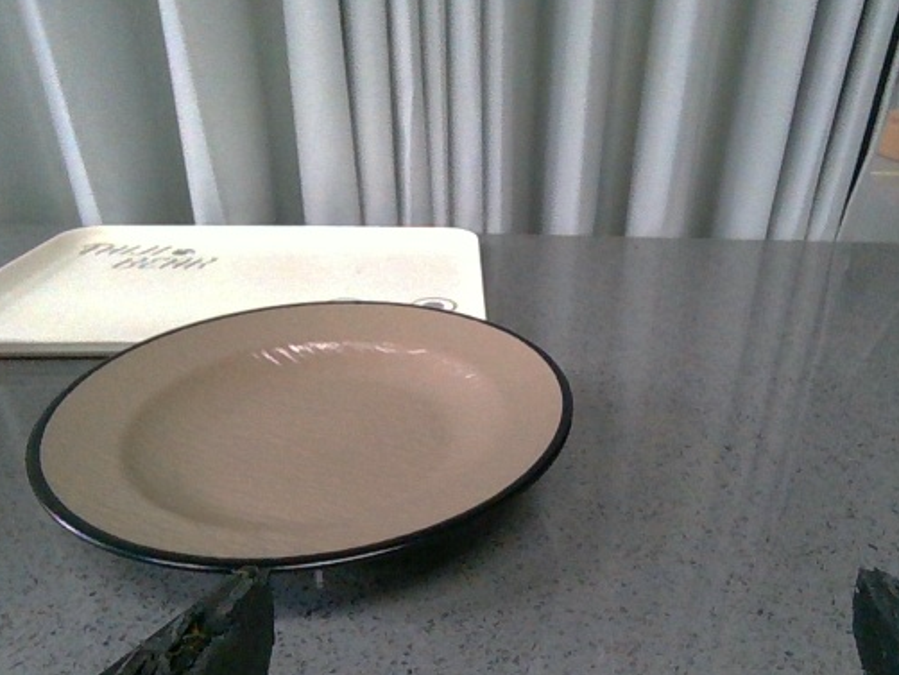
Input: How far is the grey-beige plate at (296, 430) from where the fingertips are in centimeters? Round it. Number only.
Output: 26
